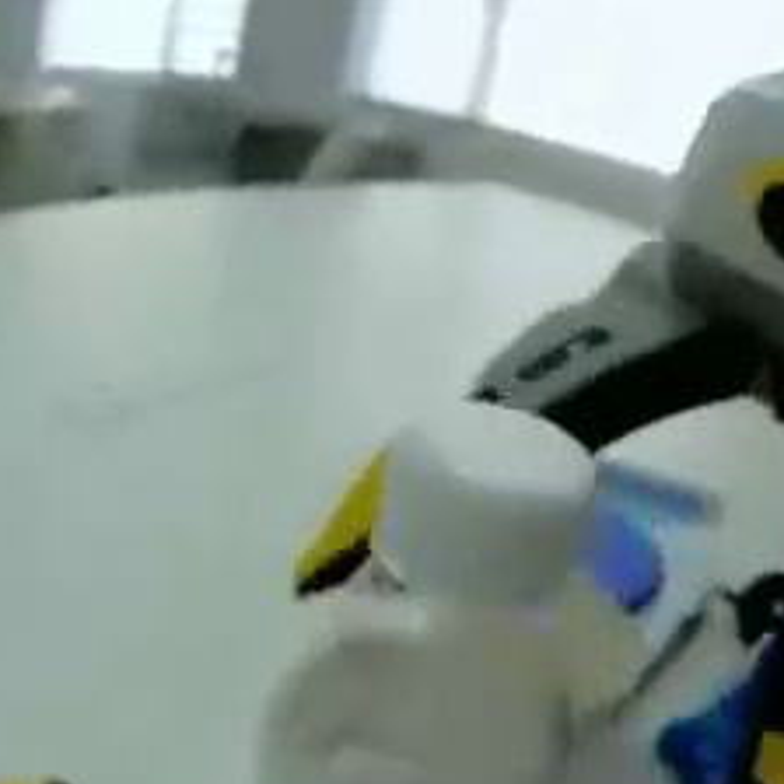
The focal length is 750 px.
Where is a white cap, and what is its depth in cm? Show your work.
Pixel: (491, 491)
Edge pixels: (385, 488), (590, 517)
Size in pixels = sqrt((590 - 385)^2 + (517 - 488)^2) = 207 px
Real size: about 2.9 cm
Distance = focal length * real size / size in pixels = 750 * 2.9 / 207 = 10.5 cm
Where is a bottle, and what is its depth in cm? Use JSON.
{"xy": [414, 736], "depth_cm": 11.0}
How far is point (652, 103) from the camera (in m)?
2.240
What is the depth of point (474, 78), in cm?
254.9
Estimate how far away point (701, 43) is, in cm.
206.7
